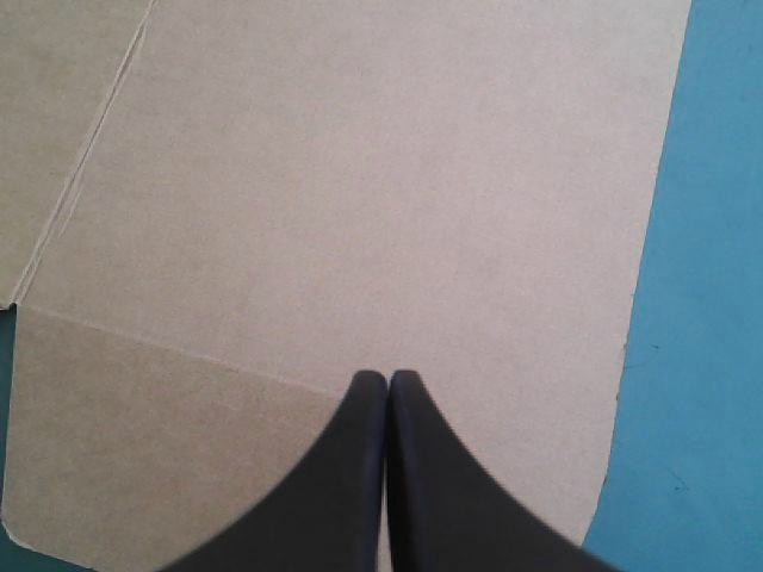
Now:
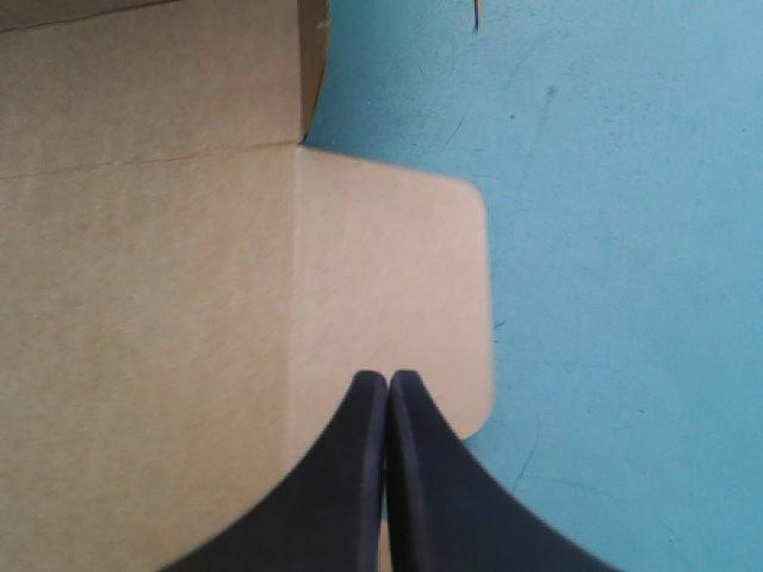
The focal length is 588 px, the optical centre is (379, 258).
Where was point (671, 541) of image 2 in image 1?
[677, 492]
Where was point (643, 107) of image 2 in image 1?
out of view
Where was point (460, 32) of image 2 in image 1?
out of view
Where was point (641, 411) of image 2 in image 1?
[655, 349]
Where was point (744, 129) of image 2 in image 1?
out of view
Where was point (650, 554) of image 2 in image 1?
[652, 506]
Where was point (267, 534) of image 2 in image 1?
on the gripper
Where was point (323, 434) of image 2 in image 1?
on the gripper
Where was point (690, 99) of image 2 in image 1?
out of view
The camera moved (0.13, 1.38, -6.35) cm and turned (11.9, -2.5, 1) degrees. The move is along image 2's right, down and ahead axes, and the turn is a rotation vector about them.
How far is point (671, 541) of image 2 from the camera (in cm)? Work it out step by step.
Same point in image 1: (677, 492)
Lens distortion: small
Without the rotation = (677, 492) rotated by (-11.9, 2.5, -1) degrees = (753, 651)
Shift in y = 651 - 541 = 110 px
Pixels from centre = 651 - 258 = 393 px
Depth = (focal length * move down - pixels from centre * move ahead) / shift = (588 * 1.38 - 393 * (-6.35)) / 110 = (811.44 - (-2495.55)) / 110 = 3306.99 / 110 = 30.1 cm
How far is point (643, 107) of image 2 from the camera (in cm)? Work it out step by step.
Same point in image 1: out of view, so can't triangulate
Depth by eye ≈ 41.7 cm
